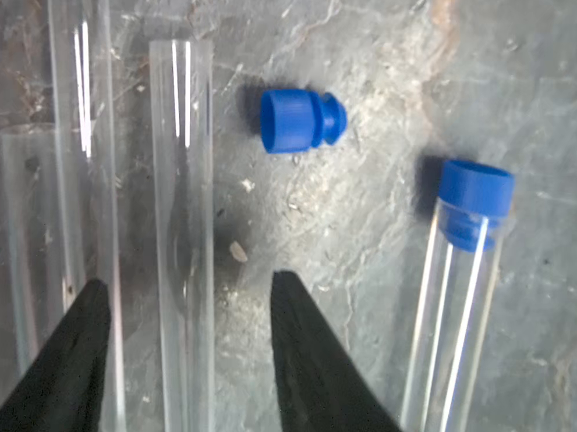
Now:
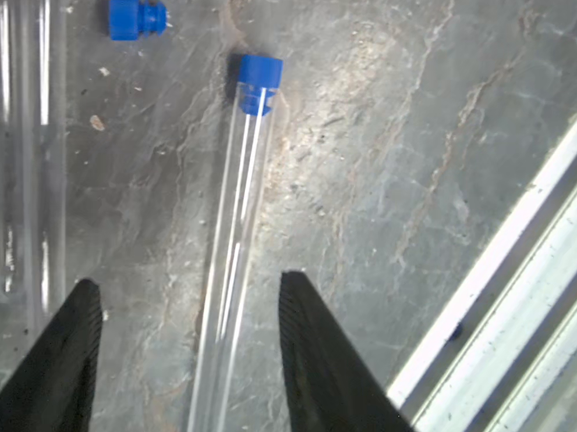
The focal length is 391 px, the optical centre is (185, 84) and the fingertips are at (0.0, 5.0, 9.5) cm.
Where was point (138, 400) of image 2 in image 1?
out of view
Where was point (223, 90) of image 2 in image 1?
[410, 205]
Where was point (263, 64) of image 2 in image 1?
[483, 182]
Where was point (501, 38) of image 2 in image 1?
out of view
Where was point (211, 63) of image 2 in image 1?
[393, 168]
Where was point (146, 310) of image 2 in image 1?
out of view
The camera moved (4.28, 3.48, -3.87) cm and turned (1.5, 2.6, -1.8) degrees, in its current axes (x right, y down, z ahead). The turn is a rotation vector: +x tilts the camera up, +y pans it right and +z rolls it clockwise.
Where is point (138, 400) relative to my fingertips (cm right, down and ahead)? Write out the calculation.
Match in image 1: out of view, so can't triangulate
Estimated depth ≈ 15.9 cm
Right of the camera ≈ -1.9 cm
Down from the camera ≈ 12.1 cm
Offset = (right, down, depth) - fingertips = (-1.9, 12.1, 15.9) - (0.0, 5.0, 9.5) = (-1.9, 7.1, 6.4) cm
Between the fingers? no
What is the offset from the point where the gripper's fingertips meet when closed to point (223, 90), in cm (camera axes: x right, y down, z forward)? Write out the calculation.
Match in image 1: (410, 205)
Lens distortion: small
Without the rotation = (410, 205) rotated by (-1.5, -2.6, 1.8) degrees = (385, 220)
Parallax in x = 385 - 223 = 162 px
Pixels from centre = 385 - 185 = 200 px
Depth = (focal length × move right - pixels from centre × move ahead) / parallax = (391 × 4.28 - 200 × (-3.87)) / 162 = (1673.48 - (-774)) / 162 = 2447.48 / 162 = 15.1 cm
Right of the camera = (x - centre x) × depth / focal length = (223 - 185) × 15.1 / 391 = 1.5 cm
Down from the camera = (y - centre y) × depth / focal length = (90 - 84) × 15.1 / 391 = 0.2 cm
Offset = (right, down, depth) - fingertips = (1.5, 0.2, 15.1) - (0.0, 5.0, 9.5) = (1.5, -4.8, 5.6) cm
Between the fingers? no
